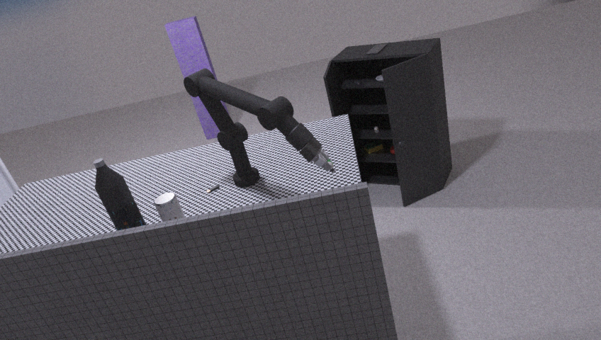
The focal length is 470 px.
When the can at column 169, row 207 and the point at column 344, row 231 are compared by camera distance, the farther is the can at column 169, row 207.
Measured from the camera, the farther of the bottle at column 116, row 197 and the point at column 233, row 158 is the point at column 233, row 158.
Measured from the camera, the point at column 254, row 113 is 140 cm away.
The distance from the bottle at column 116, row 197 to the can at column 169, row 207 is 17 cm.
Looking through the camera, the point at column 293, row 130 is about 134 cm away.
The point at column 324, row 161 and the point at column 229, row 134 differ in depth, and the closer of them is the point at column 324, row 161.
The range from the camera to the point at column 536, row 237 is 230 cm.
In the real scene, the point at column 324, row 161 and the point at column 536, row 237 are separated by 150 cm, point to point.
